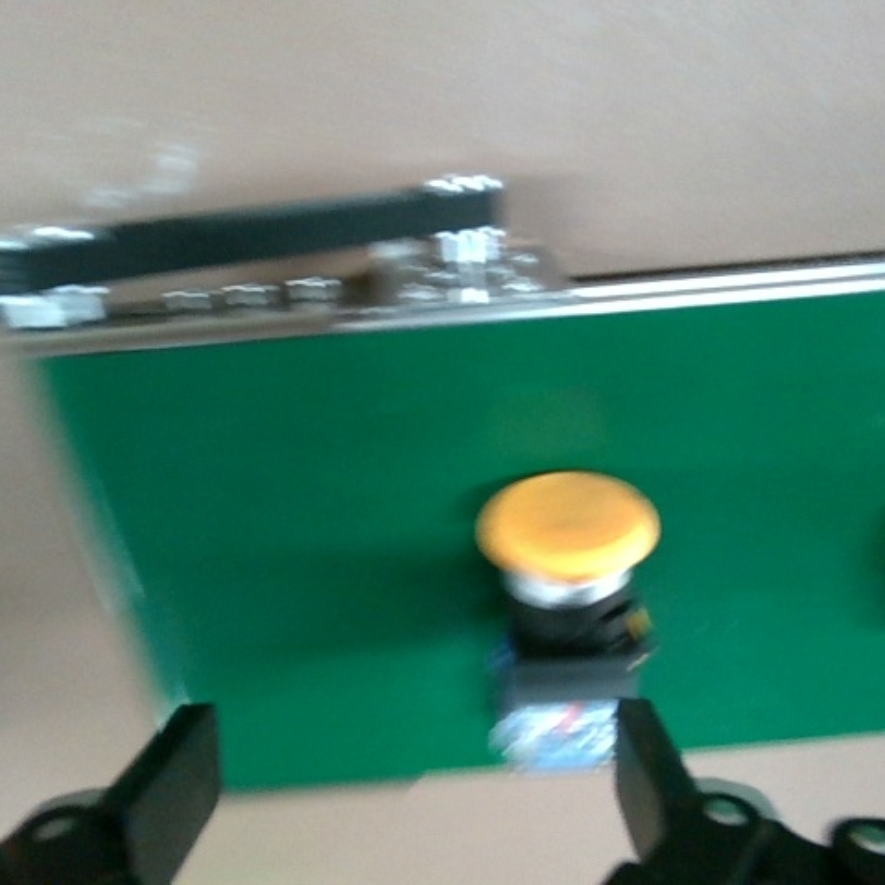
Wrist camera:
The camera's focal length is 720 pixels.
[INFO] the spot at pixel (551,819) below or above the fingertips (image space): Below.
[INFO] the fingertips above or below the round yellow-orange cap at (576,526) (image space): Below.
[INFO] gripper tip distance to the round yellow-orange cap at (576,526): 59 millimeters.
